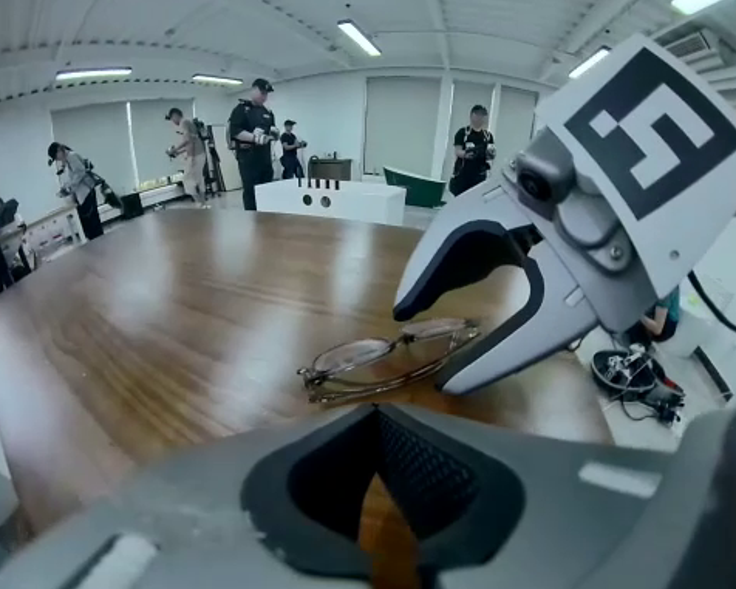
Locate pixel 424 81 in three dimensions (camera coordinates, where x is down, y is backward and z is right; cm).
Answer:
(-378.8, -319.4, 100.9)

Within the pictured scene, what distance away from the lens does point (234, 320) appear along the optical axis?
7.81 inches

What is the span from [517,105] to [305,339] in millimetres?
4917

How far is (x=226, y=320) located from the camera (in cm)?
19.8

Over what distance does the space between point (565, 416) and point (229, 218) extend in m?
0.654

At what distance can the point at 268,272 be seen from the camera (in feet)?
0.914

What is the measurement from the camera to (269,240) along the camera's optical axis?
1.234 ft

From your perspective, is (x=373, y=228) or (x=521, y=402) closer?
(x=521, y=402)

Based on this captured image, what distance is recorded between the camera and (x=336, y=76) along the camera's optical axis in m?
3.515

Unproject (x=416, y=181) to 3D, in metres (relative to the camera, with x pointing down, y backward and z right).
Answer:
(-1.972, -3.784, 0.854)

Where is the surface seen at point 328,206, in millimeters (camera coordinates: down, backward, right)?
(-805, -2033, -360)

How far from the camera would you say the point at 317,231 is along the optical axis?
424mm

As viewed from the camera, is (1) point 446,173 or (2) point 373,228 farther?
(1) point 446,173

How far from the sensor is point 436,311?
237mm

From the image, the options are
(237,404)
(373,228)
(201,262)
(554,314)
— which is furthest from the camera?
(373,228)

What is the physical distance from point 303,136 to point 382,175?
1.955m

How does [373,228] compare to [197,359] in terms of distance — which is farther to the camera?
[373,228]

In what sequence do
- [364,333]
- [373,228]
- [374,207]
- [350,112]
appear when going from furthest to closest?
[350,112], [374,207], [373,228], [364,333]

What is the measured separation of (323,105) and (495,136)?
336.3 cm

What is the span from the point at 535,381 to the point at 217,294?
1.032 feet

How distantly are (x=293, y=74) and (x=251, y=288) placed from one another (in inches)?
223.78

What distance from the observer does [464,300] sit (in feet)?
0.834

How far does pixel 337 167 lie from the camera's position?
4257 mm
